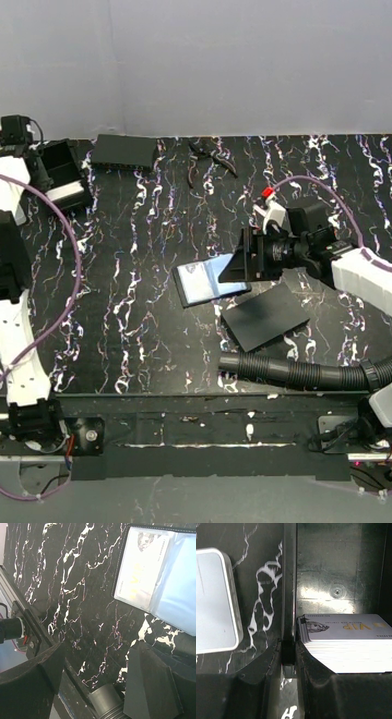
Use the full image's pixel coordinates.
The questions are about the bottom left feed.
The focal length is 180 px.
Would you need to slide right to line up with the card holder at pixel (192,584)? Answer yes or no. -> yes
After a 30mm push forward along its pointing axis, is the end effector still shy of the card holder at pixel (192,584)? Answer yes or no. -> yes
